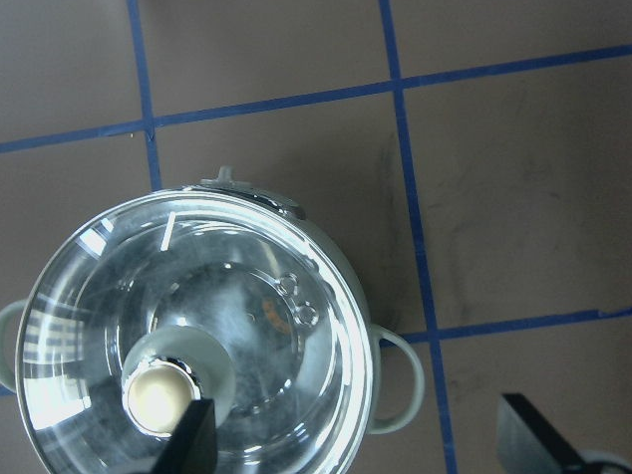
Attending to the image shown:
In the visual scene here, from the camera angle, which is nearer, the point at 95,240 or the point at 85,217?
the point at 95,240

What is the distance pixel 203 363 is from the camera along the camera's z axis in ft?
0.916

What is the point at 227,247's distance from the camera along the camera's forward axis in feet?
1.203

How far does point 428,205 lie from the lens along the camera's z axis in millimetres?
436

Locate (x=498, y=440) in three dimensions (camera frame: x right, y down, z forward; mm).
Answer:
(57, 64, 143)

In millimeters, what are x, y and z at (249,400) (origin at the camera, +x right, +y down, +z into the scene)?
(-55, 136, 383)

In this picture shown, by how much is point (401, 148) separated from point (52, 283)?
31.2cm

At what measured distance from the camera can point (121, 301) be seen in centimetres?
36.8

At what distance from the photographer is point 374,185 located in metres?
0.439

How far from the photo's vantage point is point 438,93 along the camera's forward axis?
436 mm

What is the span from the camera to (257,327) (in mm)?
391

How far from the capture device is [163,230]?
1.133 feet

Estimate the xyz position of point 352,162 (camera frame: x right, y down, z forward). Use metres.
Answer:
(0.035, -0.071, 0.441)

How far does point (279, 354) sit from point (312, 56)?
0.918 feet

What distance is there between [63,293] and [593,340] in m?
0.453

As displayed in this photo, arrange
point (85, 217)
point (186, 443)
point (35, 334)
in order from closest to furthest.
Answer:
point (186, 443) → point (35, 334) → point (85, 217)

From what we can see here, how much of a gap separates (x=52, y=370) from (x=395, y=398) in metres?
0.290

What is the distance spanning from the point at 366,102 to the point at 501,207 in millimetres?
163

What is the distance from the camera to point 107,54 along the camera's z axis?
17.95 inches

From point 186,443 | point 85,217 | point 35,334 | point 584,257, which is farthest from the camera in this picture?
point 85,217

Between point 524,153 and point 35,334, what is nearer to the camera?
point 35,334

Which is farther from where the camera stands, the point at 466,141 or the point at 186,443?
the point at 466,141

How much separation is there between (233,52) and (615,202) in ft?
1.280
